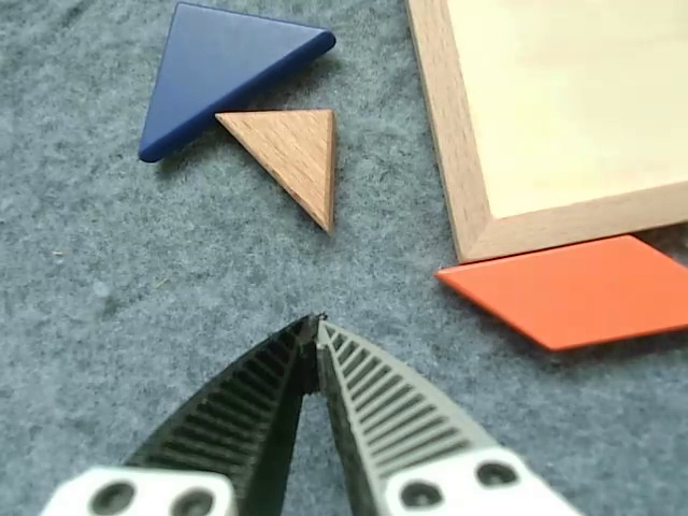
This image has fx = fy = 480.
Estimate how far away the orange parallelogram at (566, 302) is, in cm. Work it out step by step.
Actual size ≈ 2.4 cm
Endpoints: (557, 248), (575, 347)
Size in the image = √((575 - 557)² + (347 - 248)²) = 101 px
Distance from the camera = focal length · actual size / size in the image = 480 · 2.4 / 101 = 11.4 cm
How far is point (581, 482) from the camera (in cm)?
12.4
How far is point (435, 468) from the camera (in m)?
0.07
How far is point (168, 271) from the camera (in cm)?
14.5
